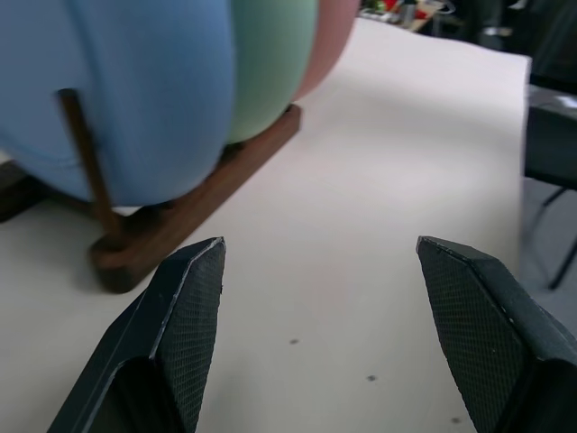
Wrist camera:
Query: What's the camera's distance to the surface at (x=122, y=183)?
Result: Roughly 0.157 meters.
Query: Check the photo: how much farther is the rack at (x=199, y=203) than the surface at (x=150, y=146)?
Result: That's about 0.077 meters.
Query: What distance separates the surface at (x=59, y=165) from the camera?
Result: Approximately 0.168 meters.
Query: Tell me by how much the surface at (x=316, y=146) is farther from the camera than the surface at (x=481, y=281).
Result: 0.234 meters, approximately.
Query: How far is the rack at (x=199, y=203) to the surface at (x=122, y=183)?
Result: Around 0.061 meters.
Query: how about the surface at (x=198, y=343), is it farther than 0.2 meters from the camera
Result: No.
Query: Find the depth of the surface at (x=97, y=137).
Result: That's 0.139 meters.
